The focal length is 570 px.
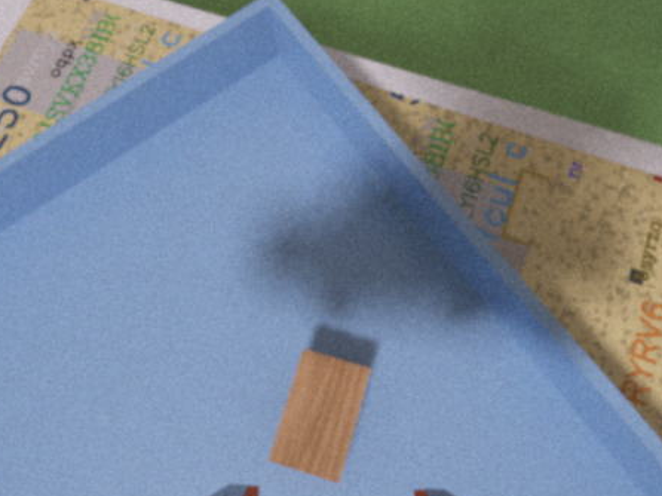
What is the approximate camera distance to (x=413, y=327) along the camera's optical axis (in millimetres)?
210

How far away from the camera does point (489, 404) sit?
20.1 centimetres

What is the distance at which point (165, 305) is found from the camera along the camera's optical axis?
21.5 centimetres

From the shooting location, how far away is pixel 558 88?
1.006 metres

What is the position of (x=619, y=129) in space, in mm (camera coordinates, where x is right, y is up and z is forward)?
(496, 202, 979)

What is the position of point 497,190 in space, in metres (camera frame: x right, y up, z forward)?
(0.067, 0.023, 0.229)

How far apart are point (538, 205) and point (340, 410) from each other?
0.113 meters

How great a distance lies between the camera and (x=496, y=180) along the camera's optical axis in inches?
9.05

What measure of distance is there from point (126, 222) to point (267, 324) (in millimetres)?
70

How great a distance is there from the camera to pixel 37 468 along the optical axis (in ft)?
0.653

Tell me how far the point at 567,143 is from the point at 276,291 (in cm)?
13.3

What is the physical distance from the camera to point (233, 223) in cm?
22.4

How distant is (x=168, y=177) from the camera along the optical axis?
23.1 cm
